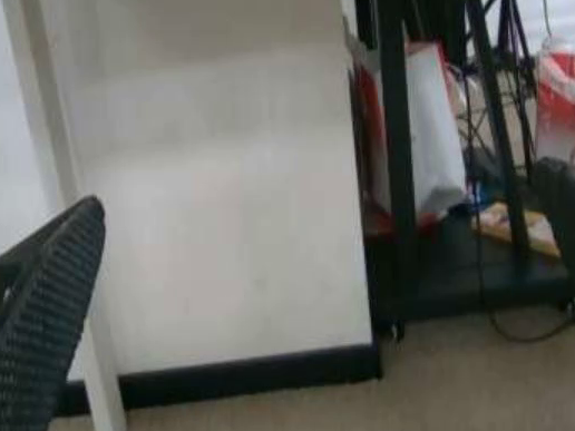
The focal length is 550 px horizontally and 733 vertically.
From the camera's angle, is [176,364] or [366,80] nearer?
[176,364]

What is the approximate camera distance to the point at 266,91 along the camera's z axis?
841mm

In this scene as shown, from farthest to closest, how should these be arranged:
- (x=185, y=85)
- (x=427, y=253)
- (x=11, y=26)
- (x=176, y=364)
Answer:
(x=427, y=253) → (x=176, y=364) → (x=185, y=85) → (x=11, y=26)

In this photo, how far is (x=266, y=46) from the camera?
822 mm

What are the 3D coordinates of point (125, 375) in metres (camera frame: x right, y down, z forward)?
(-0.288, 0.215, 0.982)

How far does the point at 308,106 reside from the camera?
0.845 metres

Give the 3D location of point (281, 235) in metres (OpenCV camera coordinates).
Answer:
(-0.008, 0.025, 0.902)

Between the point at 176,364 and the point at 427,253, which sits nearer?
the point at 176,364

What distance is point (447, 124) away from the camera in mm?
1093

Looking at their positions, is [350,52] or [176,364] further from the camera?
[350,52]

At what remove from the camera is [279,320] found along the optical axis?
0.943 metres

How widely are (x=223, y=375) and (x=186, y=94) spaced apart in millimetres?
375

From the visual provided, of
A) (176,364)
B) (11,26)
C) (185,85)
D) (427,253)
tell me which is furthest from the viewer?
(427,253)

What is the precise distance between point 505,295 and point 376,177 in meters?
0.315

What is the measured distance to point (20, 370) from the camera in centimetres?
8.8

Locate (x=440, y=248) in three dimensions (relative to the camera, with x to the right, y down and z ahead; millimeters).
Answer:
(312, 50, 1114)

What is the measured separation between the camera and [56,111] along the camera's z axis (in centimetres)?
80.2

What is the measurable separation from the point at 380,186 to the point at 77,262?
1.076 metres

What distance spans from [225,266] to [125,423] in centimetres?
28.3

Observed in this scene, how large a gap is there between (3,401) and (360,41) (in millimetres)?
1236

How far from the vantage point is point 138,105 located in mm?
854

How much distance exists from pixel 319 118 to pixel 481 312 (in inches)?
18.04

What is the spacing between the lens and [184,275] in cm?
92.7
